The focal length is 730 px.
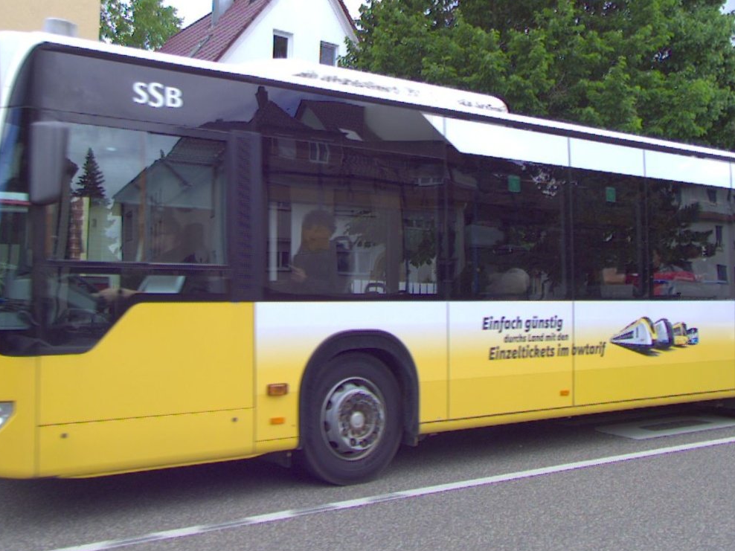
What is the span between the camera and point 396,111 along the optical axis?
5718mm

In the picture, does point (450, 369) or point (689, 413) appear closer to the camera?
point (450, 369)

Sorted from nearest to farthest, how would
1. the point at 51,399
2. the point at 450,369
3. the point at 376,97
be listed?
the point at 51,399 → the point at 376,97 → the point at 450,369

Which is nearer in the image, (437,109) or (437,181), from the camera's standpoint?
(437,109)

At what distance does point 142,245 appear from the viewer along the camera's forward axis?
4348 mm

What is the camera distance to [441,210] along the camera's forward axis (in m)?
9.19

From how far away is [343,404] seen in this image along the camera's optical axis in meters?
5.27

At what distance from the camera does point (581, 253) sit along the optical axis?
31.2ft

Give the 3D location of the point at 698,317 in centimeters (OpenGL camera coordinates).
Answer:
(335, -41, -812)

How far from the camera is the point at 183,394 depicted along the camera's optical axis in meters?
4.52

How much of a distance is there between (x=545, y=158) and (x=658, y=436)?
9.64ft

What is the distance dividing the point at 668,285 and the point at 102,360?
244 inches

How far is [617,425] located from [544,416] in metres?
2.00

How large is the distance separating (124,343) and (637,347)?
5.09m

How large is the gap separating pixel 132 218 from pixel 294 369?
1.52 m

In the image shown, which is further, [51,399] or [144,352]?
[51,399]

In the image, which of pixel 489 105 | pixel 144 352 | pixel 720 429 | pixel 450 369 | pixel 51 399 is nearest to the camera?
pixel 144 352

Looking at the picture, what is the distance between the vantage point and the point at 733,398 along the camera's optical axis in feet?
30.2

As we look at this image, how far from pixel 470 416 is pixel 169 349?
264cm

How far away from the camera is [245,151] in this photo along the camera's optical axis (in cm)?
488

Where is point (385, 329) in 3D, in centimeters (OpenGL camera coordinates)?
(12, -39, -556)

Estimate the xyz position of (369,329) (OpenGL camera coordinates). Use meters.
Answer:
(0.00, -0.39, -5.44)

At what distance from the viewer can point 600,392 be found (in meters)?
7.12
